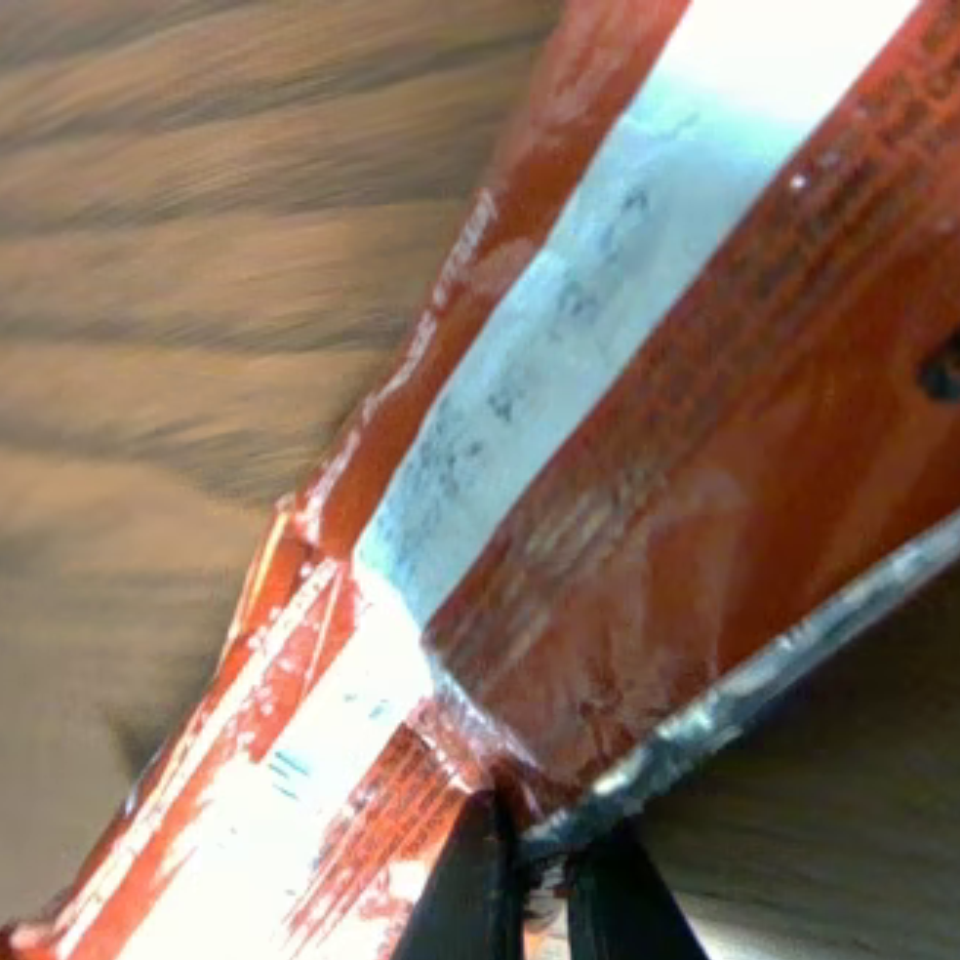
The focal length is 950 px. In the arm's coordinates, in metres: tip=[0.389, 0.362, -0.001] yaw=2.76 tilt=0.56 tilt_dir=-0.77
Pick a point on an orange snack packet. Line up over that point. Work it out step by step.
Orange snack packet: pixel (885, 235)
Where the gripper would land: (554, 837)
Offset right in the image ~ 0.030 m
Offset up in the image ~ 0.059 m
Image right, in the arm's axes = (cos(yaw), sin(yaw)) = (cos(2.76), sin(2.76)) = (-0.928, 0.372)
Image up, in the arm's axes = (-sin(yaw), cos(yaw)) = (-0.372, -0.928)
Move = offset right * image right + offset up * image up = 0.030 * (-0.928, 0.372) + 0.059 * (-0.372, -0.928) = (-0.050, -0.044) m
New position = tip + move = (0.389, 0.362) + (-0.050, -0.044) = (0.339, 0.318) m
Distance to move = sqrt((-0.050)**2 + (-0.044)**2) = 0.067 m
Already lined up (within 0.02 m)? 0.067 >= 0.02, so no
